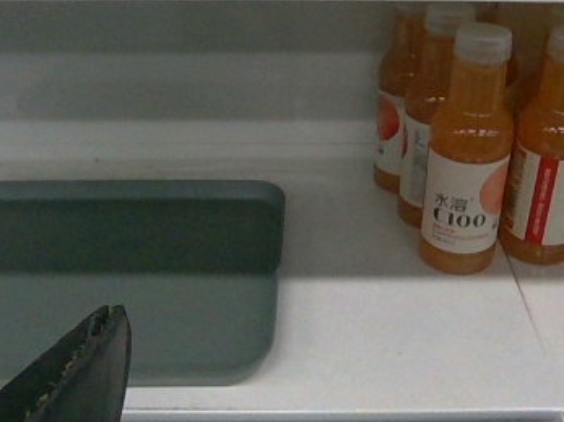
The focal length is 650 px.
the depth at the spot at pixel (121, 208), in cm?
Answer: About 62.7cm
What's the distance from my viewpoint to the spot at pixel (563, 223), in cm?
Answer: About 52.0cm
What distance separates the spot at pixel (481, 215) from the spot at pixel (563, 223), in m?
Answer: About 0.073m
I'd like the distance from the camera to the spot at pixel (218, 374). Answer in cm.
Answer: About 43.9cm
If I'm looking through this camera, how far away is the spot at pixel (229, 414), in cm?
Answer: About 42.1cm
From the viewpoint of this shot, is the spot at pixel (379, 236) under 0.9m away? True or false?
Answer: True
